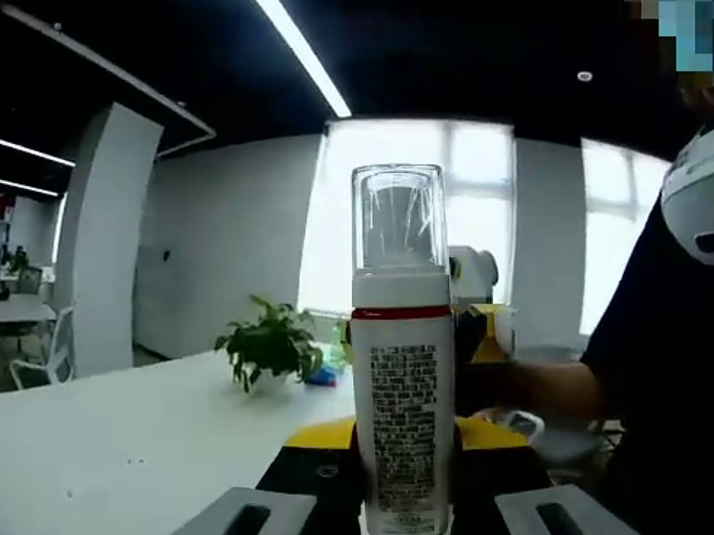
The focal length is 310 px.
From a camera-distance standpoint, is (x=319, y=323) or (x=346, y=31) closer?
(x=346, y=31)

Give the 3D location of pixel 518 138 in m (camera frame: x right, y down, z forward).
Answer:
(1.366, -1.145, 2.236)

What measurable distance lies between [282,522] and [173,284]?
3617mm

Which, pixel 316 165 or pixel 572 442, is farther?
pixel 316 165

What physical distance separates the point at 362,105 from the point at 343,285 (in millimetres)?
1712

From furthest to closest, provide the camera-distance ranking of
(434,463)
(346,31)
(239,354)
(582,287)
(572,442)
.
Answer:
(582,287) > (346,31) > (572,442) > (239,354) > (434,463)

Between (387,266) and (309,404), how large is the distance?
3.451 feet

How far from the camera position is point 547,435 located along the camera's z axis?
51.45 inches

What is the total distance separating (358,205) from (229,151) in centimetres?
349.4

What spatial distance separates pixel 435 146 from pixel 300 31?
152.8 cm

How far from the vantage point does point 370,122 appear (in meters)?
2.659

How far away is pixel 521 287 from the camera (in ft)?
7.030

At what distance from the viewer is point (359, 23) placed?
1.637 m

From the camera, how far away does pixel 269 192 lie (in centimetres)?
282.0

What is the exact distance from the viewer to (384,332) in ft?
0.262

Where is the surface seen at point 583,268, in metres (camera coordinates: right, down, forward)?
(1.835, -0.013, 2.008)

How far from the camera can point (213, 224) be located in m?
2.951

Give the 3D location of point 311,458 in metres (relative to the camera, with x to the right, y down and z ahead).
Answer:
(-0.015, 0.057, 0.079)

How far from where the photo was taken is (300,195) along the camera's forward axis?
107.75 inches

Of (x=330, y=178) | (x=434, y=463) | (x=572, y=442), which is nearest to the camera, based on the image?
(x=434, y=463)

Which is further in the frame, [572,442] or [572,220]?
[572,220]

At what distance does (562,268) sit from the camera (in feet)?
6.765

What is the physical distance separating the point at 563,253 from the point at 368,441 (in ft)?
8.487
